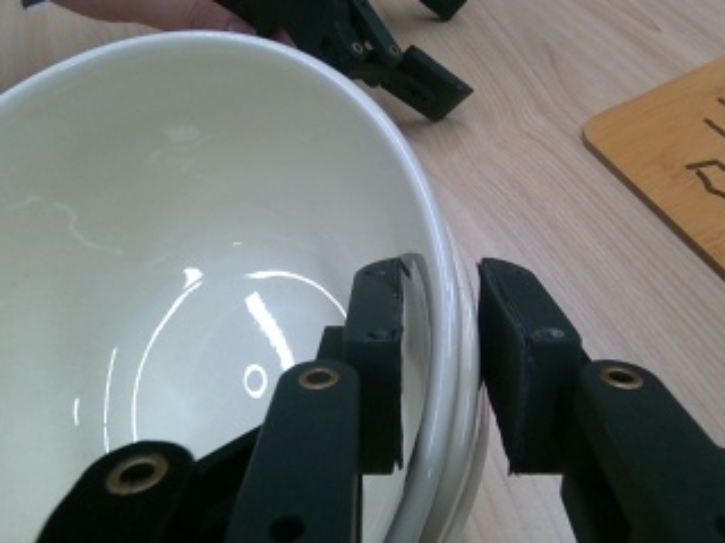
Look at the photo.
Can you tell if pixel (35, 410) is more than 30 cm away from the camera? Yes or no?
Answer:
no
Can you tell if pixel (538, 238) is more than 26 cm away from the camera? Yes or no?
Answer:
no
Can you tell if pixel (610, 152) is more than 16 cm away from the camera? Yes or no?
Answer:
yes
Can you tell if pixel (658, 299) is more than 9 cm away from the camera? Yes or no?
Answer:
yes
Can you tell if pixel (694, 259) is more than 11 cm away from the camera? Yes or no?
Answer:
yes
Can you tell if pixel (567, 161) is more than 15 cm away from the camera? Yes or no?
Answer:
yes
